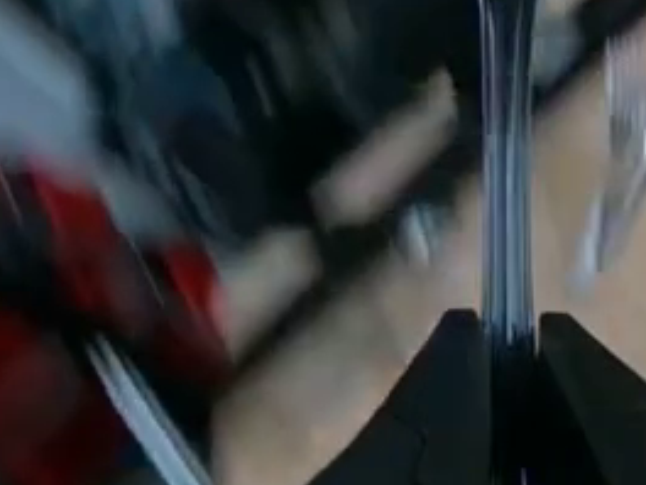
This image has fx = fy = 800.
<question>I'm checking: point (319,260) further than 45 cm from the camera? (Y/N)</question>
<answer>Y.</answer>
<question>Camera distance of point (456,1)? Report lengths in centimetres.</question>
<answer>Depth: 54.2 cm.</answer>
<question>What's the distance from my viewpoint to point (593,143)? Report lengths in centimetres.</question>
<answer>The camera is 52.4 cm from point (593,143).</answer>
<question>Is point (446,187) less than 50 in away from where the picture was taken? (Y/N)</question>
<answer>Y.</answer>
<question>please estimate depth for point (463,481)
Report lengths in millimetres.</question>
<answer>63 mm, roughly.</answer>
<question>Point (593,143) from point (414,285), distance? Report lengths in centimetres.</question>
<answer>Estimated: 16.5 cm.</answer>
